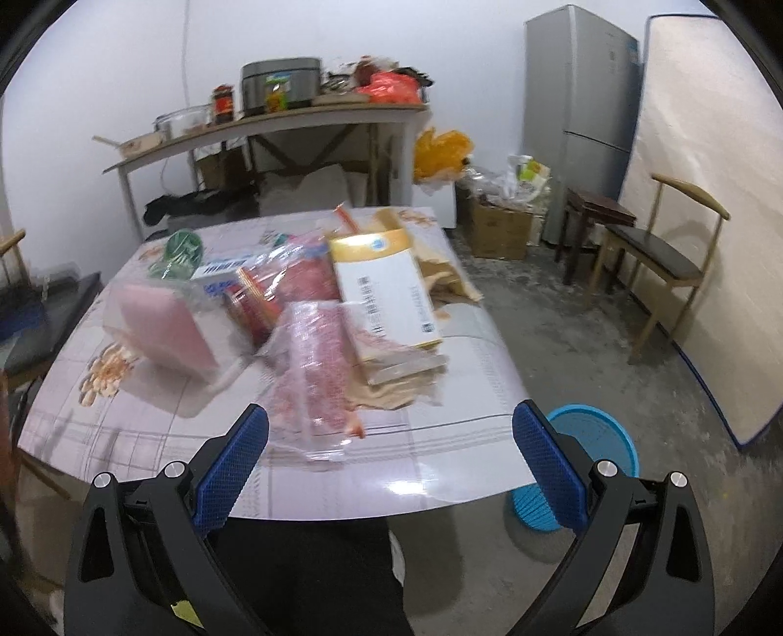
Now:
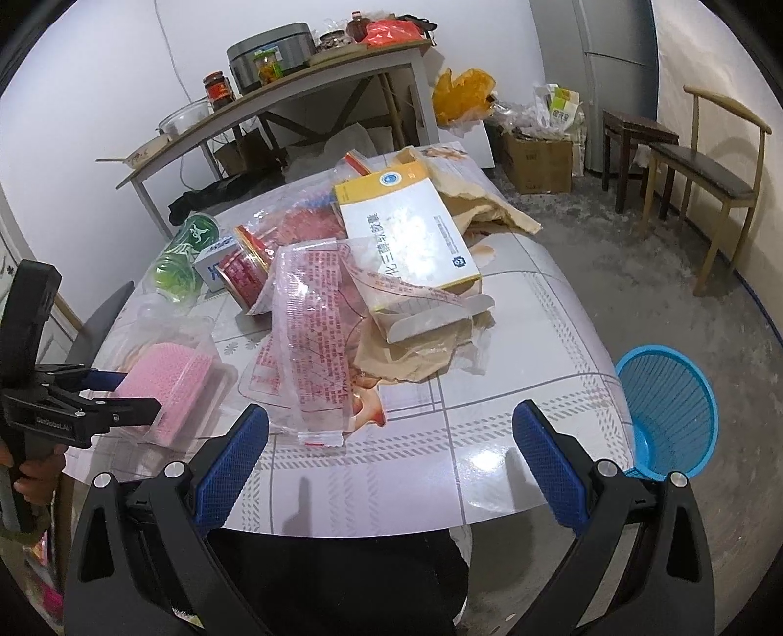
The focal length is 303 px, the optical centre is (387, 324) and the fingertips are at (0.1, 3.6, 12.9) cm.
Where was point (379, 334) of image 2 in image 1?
[363, 375]
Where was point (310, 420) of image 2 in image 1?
[318, 442]
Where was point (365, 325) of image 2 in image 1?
[352, 368]
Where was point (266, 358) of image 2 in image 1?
[281, 391]
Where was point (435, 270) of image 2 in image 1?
[409, 332]
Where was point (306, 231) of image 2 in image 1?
[301, 280]
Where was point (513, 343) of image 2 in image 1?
[461, 388]
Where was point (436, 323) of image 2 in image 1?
[409, 372]
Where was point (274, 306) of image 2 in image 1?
[290, 351]
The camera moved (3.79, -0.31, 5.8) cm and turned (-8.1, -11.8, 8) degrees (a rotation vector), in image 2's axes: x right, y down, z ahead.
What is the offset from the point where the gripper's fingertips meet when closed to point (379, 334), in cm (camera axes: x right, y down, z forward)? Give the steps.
Same point in image 1: (363, 375)
Lens distortion: small
Corrected for the turn = (363, 375) rotated by (8.1, 11.8, -8) degrees = (430, 330)
Disparity in x = 430 − 379 = 51 px
Pixels from centre = 430 − 387 = 43 px
Depth = (focal length × move right − pixels from centre × move ahead) / disparity = (303 × 3.79 − 43 × 5.8) / 51 = (1148.37 − 249.4) / 51 = 898.97 / 51 = 17.6 cm
Right of the camera = (x − centre x) × depth / focal length = (379 − 387) × 17.6 / 303 = -0.5 cm
Down from the camera = (y − centre y) × depth / focal length = (334 − 324) × 17.6 / 303 = 0.6 cm
Offset = (right, down, depth) − fingertips = (-0.5, 0.6, 17.6) − (0.1, 3.6, 12.9) = (-0.6, -3.0, 4.7) cm
Between the fingers? no
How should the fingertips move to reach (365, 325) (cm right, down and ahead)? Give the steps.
Same point in image 1: (352, 368)
Lens distortion: small
Corrected for the turn = (352, 368) rotated by (8.1, 11.8, -8) degrees = (418, 325)
Disparity in x = 418 − 365 = 53 px
Pixels from centre = 418 − 387 = 31 px
Depth = (focal length × move right − pixels from centre × move ahead) / disparity = (303 × 3.79 − 31 × 5.8) / 53 = (1148.37 − 179.8) / 53 = 968.57 / 53 = 18.3 cm
Right of the camera = (x − centre x) × depth / focal length = (365 − 387) × 18.3 / 303 = -1.3 cm
Down from the camera = (y − centre y) × depth / focal length = (325 − 324) × 18.3 / 303 = 0.1 cm
Offset = (right, down, depth) − fingertips = (-1.3, 0.1, 18.3) − (0.1, 3.6, 12.9) = (-1.4, -3.5, 5.4) cm
Between the fingers? no
